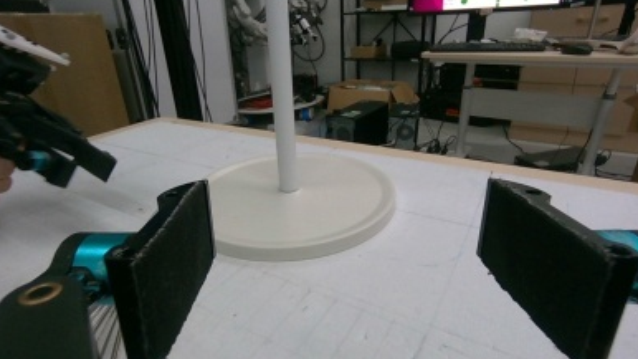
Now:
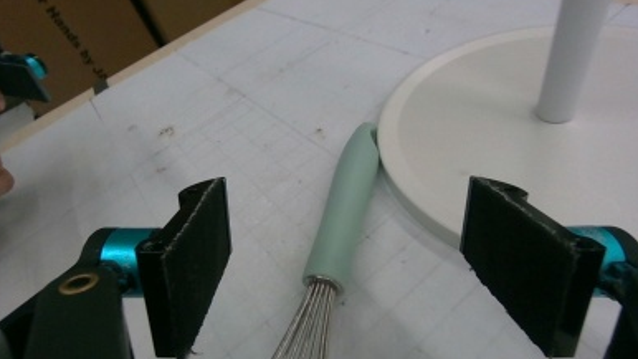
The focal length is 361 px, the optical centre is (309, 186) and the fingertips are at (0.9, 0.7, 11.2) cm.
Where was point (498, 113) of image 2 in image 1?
[260, 190]
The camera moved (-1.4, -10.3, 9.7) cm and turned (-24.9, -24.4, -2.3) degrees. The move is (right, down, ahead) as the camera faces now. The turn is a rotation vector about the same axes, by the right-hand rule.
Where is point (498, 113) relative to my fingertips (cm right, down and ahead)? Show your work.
Same point in image 1: (260, 190)
Lens distortion: small
Without the rotation = (260, 190) rotated by (24.9, 24.4, 2.3) degrees = (426, 19)
Shift in y = 19 - 113 = -94 px
Pixels from centre = 19 - 186 = -167 px
Depth = (focal length * move down - pixels from centre * move ahead) / shift = (361 * (-10.3) - (-167) * 9.7) / (-94) = (-3718.3 - (-1619.9)) / (-94) = -2098.4 / (-94) = 22.3 cm
Right of the camera = (x - centre x) * depth / focal length = (498 - 309) * 22.3 / 361 = 11.7 cm
Down from the camera = (y - centre y) * depth / focal length = (113 - 186) * 22.3 / 361 = -4.5 cm
Offset = (right, down, depth) - fingertips = (11.7, -4.5, 22.3) - (0.9, 0.7, 11.2) = (10.8, -5.2, 11.1) cm
Between the fingers? no
